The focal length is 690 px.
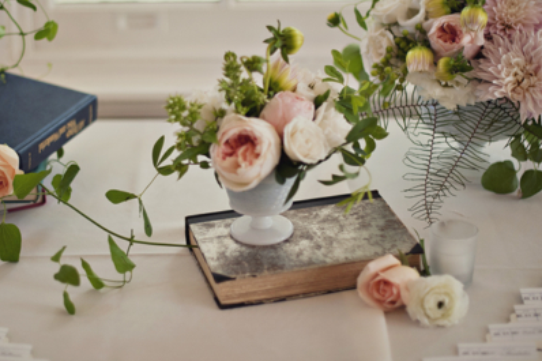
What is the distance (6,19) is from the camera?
146cm

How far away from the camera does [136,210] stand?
1031 mm

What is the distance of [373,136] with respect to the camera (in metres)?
0.79

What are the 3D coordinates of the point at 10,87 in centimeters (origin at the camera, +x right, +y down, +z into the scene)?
(-43, -15, 112)

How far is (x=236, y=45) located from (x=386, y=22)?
650 millimetres

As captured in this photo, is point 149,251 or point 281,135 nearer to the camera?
point 281,135

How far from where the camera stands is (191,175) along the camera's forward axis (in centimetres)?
115

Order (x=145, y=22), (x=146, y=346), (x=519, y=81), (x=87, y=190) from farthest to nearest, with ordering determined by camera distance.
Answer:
(x=145, y=22) > (x=87, y=190) > (x=519, y=81) > (x=146, y=346)

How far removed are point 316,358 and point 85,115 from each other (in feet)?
2.05

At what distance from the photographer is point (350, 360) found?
2.31ft

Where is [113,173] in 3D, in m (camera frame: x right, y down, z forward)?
(-0.26, -0.01, 1.15)

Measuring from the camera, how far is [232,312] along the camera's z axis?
78 centimetres

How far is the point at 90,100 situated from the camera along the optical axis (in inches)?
45.1

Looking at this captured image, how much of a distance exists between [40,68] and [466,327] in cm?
111

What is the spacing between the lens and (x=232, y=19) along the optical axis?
1544mm

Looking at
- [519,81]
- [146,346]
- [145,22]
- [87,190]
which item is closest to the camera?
[146,346]

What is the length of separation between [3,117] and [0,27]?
0.33 meters

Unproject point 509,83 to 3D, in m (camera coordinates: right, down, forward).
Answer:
(0.30, -0.12, 0.88)

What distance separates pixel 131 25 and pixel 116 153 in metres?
0.43

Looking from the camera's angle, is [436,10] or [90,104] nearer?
[436,10]

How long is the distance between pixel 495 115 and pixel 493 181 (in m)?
0.12

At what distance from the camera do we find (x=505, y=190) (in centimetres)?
107

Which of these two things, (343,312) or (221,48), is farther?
(221,48)
